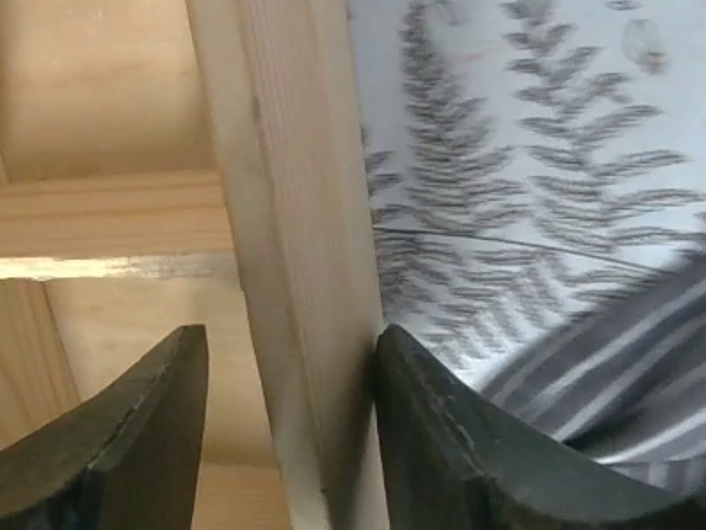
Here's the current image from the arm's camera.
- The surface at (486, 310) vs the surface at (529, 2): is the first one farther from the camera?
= yep
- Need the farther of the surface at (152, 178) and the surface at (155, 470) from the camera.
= surface at (152, 178)
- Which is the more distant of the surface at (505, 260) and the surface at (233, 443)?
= surface at (233, 443)
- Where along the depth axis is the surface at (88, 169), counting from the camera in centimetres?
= 15.5
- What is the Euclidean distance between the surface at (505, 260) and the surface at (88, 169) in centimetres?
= 8.6
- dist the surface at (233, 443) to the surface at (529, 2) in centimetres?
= 11.4
